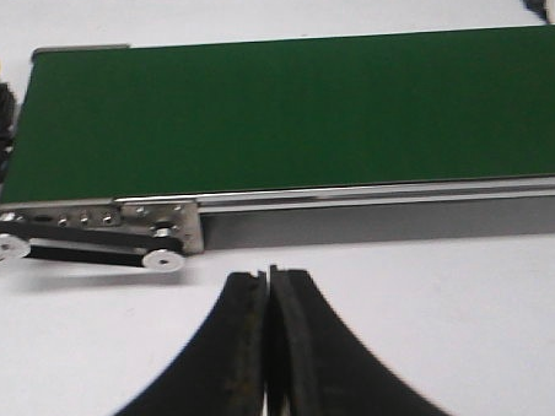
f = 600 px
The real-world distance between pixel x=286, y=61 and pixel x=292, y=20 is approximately fifteen centimetres.
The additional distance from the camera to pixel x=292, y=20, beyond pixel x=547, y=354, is nineteen centimetres.
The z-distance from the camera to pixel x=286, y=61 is forty-six centimetres.
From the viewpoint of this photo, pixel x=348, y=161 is forty-one centimetres away.
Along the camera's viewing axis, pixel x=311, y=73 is forty-five centimetres out.
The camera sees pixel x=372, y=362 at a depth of nine centimetres.
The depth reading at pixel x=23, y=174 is forty centimetres.
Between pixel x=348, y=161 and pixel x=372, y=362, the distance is thirty-three centimetres.
